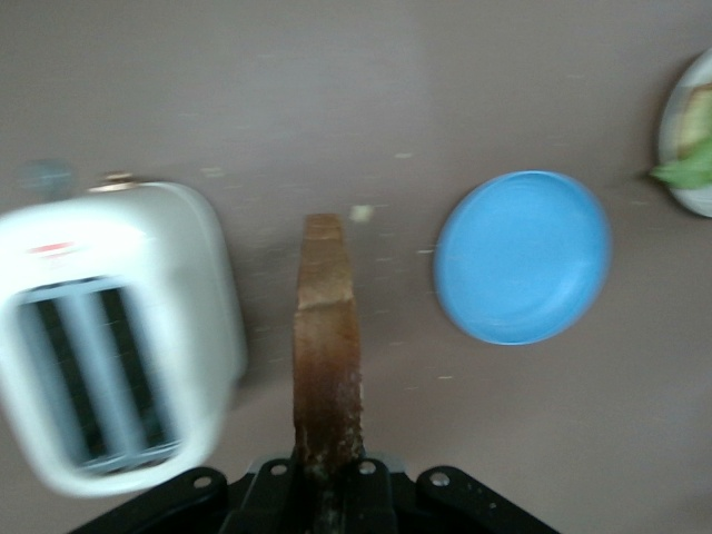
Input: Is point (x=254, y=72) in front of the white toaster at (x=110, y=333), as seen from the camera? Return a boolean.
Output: False
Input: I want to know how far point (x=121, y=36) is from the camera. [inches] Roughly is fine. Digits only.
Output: 15
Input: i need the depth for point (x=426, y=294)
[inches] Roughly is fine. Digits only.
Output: 20
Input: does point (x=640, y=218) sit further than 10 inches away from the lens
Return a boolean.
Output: True
